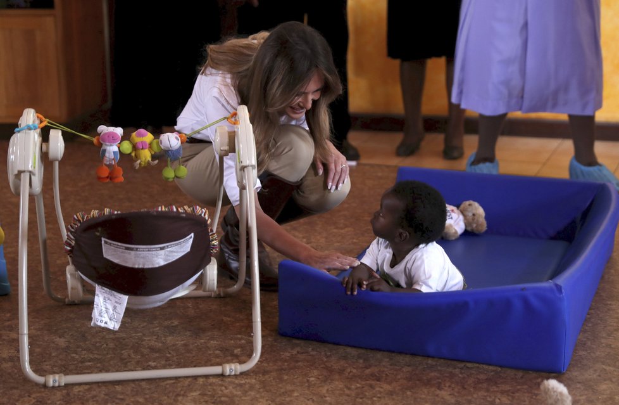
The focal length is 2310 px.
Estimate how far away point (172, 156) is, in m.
5.979
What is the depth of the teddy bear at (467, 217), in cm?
689.2
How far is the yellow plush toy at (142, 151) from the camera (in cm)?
592.9
